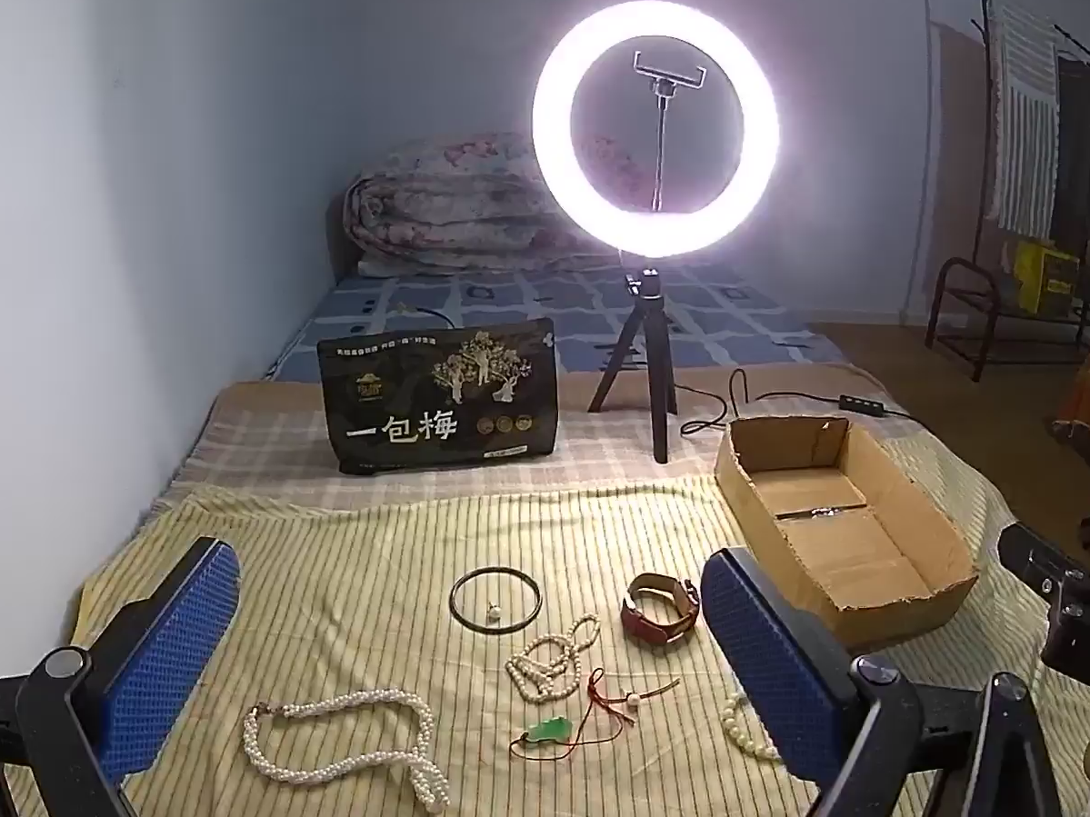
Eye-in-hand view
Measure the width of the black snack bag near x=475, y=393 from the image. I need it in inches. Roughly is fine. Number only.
6

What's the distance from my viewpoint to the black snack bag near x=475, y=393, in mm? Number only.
570

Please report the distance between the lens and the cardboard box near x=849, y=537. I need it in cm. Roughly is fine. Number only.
43

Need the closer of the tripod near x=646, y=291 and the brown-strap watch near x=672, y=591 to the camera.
brown-strap watch

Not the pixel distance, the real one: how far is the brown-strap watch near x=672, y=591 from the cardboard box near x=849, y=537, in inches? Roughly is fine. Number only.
8

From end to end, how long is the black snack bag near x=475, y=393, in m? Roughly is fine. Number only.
0.24

